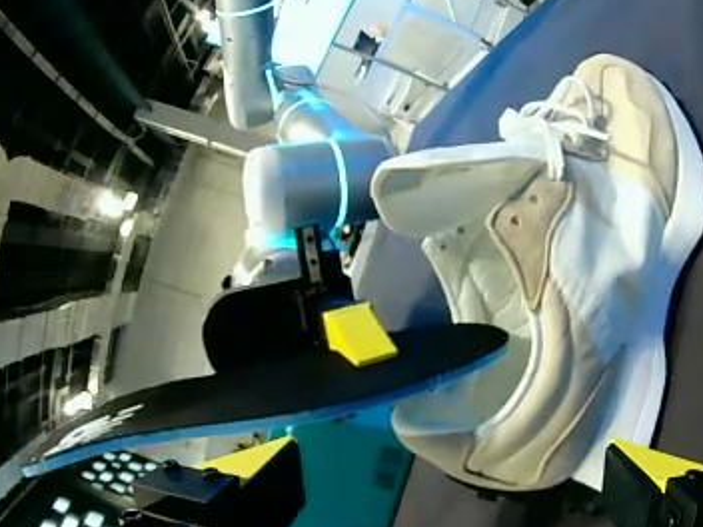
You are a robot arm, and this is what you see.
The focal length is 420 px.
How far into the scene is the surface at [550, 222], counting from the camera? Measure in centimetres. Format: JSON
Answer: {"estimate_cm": 17}
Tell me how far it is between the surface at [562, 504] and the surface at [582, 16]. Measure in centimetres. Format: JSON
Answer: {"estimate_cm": 49}
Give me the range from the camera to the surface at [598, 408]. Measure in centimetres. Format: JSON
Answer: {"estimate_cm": 16}
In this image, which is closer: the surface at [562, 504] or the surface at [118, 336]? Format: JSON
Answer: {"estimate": "surface at [562, 504]"}
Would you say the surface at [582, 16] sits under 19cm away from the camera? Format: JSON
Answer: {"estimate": false}
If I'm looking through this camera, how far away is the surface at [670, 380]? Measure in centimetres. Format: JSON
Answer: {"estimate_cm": 16}
